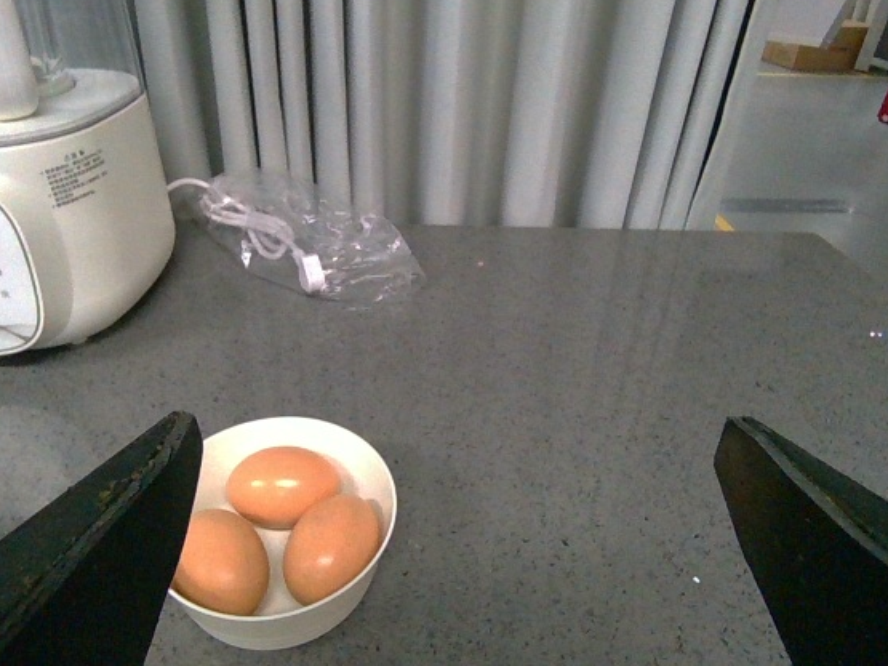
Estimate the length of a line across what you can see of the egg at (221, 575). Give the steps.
Actual span ≈ 4.4 cm
Edges: (212, 609), (239, 515)
Span in pixels = √((239 - 212)² + (609 - 515)²) = 98 px
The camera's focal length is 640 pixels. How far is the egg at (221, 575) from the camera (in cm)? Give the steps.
Distance = focal length × actual span / span in pixels = 640 × 4.4 / 98 = 28.7 cm
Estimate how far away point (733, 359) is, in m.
0.491
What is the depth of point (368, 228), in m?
0.600
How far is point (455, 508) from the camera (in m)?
0.363
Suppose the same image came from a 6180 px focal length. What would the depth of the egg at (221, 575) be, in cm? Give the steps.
Distance = focal length × actual span / span in pixels = 6180 × 4.4 / 98 = 277.5 cm
